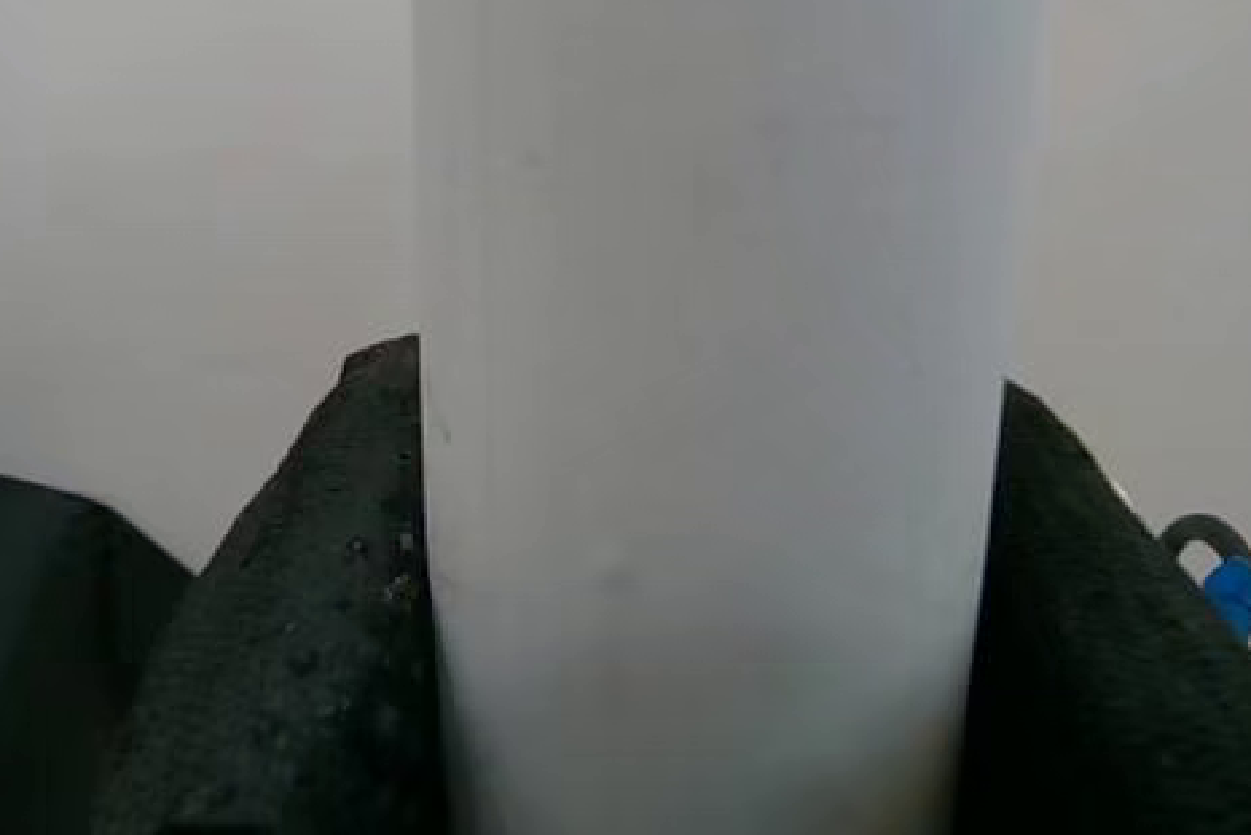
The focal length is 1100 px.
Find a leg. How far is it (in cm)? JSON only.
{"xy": [723, 307], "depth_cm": 5.5}
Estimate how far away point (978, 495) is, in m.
0.064
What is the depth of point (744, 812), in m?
0.061
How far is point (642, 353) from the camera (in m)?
0.056
